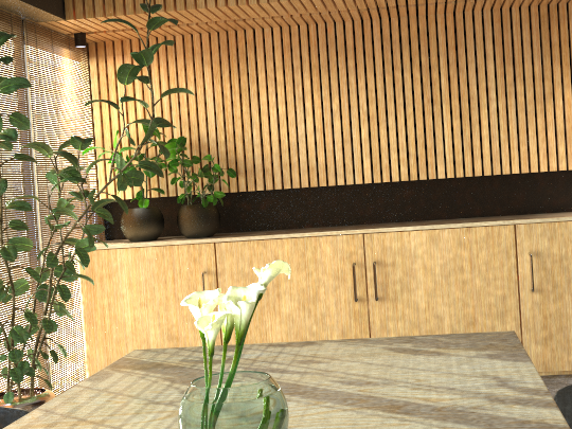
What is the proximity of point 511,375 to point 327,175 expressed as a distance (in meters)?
5.19

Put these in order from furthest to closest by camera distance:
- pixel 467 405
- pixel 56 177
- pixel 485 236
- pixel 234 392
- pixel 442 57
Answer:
pixel 442 57, pixel 485 236, pixel 56 177, pixel 467 405, pixel 234 392

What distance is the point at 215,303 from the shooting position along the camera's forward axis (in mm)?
2533

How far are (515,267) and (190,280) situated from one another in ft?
8.75

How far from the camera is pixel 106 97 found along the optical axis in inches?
336

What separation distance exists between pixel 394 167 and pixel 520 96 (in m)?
1.24

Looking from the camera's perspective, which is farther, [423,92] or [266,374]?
[423,92]

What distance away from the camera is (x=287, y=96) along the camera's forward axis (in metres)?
8.29

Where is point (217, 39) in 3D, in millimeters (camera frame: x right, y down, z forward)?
(-603, -1549, 8359)

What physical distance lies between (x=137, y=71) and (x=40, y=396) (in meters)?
2.17

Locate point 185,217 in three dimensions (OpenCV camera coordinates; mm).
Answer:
(-842, 27, 7987)

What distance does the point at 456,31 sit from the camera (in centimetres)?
825

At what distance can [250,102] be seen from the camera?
28.0 ft

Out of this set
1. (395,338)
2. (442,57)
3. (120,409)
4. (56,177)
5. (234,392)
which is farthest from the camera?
(442,57)

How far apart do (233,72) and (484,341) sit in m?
4.81

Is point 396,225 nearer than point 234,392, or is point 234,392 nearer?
point 234,392

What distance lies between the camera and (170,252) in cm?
788

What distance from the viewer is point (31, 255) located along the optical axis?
23.3 feet

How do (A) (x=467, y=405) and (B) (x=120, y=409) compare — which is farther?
(B) (x=120, y=409)

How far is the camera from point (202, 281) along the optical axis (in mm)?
7744

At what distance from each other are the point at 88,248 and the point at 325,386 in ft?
11.0

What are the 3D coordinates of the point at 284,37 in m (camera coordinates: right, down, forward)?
(-0.01, -1.56, 8.27)

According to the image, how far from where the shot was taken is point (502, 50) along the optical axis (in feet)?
26.9
